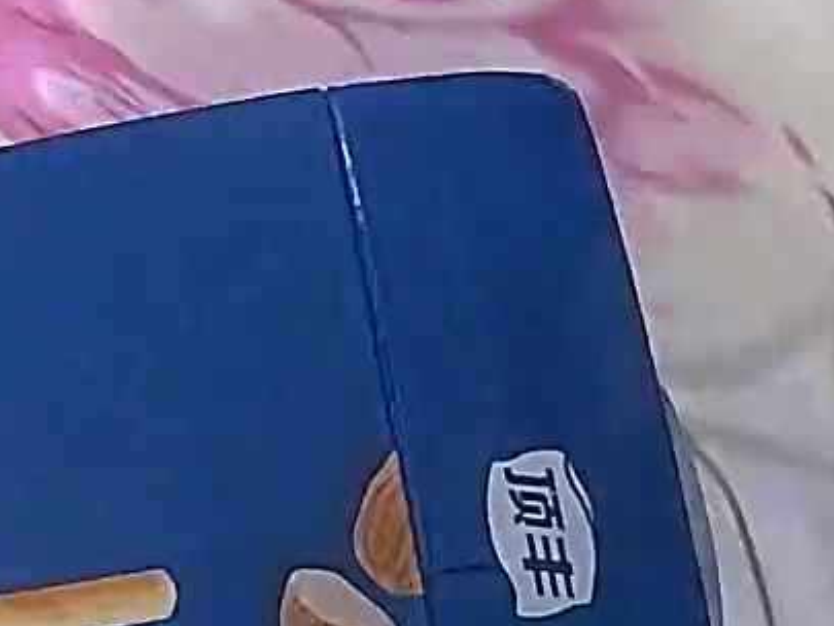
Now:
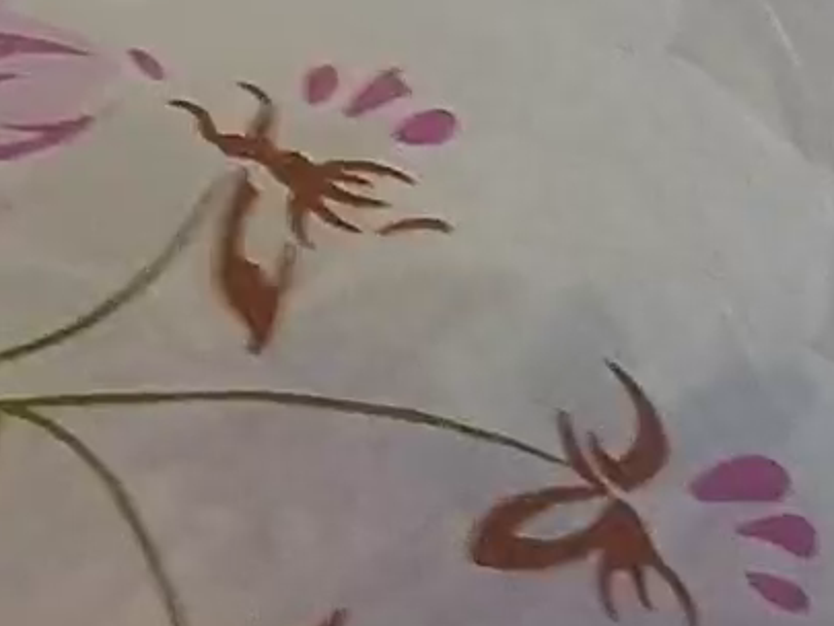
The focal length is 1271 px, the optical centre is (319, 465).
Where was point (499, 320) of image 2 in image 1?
out of view
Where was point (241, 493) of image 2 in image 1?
out of view
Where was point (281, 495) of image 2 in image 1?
out of view
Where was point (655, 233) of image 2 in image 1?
out of view
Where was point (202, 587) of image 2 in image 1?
out of view
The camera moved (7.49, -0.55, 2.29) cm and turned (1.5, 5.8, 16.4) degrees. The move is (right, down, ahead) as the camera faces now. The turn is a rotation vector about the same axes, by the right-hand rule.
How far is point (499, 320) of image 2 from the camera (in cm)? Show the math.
Match in image 1: out of view, so can't triangulate
Depth by eye ≈ 18.6 cm
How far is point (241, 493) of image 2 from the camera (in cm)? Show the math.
Match in image 1: out of view, so can't triangulate
Depth by eye ≈ 17.4 cm
